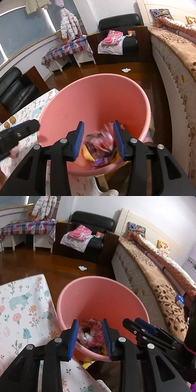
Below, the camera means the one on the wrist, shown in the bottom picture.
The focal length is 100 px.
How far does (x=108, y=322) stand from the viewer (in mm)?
365

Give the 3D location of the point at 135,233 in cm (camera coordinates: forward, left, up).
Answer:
(128.5, -64.3, 99.3)

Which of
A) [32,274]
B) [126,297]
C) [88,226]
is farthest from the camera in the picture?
[88,226]

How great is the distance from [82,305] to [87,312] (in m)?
0.057

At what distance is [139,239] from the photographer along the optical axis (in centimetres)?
116.2

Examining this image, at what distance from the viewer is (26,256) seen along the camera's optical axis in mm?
1145

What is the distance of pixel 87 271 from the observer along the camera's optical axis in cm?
123.3

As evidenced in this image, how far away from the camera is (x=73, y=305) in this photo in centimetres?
25.7

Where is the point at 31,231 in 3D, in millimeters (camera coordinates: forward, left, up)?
(986, 1004, 992)

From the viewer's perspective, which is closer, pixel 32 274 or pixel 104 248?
pixel 32 274

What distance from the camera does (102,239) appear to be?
4.381 feet

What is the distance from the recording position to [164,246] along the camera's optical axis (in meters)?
1.519

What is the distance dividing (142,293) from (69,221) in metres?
1.760

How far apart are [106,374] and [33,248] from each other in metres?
1.995

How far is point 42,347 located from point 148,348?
93 millimetres

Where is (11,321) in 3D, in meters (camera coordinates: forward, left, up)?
(0.137, 0.185, -0.058)

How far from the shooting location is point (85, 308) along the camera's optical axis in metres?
0.340

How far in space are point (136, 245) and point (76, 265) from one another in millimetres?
935

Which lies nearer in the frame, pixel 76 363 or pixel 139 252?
pixel 76 363

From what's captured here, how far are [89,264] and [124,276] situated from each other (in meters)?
0.675

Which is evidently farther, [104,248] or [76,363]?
[104,248]

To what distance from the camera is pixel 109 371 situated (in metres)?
0.339

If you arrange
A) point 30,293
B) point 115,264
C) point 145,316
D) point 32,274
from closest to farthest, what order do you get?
point 30,293
point 145,316
point 32,274
point 115,264
